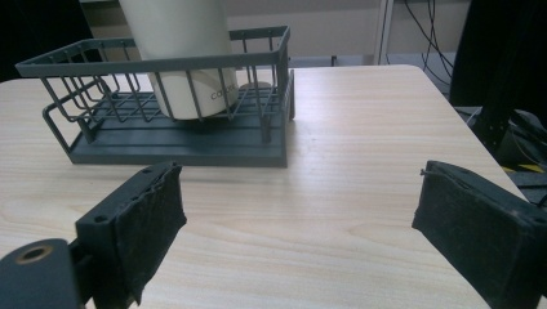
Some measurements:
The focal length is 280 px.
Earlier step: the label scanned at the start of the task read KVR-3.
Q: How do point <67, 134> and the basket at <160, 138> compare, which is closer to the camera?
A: basket at <160, 138>
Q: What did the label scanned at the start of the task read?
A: The label read KVR-3.
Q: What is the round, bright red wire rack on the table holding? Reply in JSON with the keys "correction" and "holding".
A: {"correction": "The rack is rectangular and dark grey, not round and bright red.", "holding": "a pale, rounded container"}
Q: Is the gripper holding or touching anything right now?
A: No, the gripper's jaws are open with nothing between them.
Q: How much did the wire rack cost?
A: Can't tell from the photo.
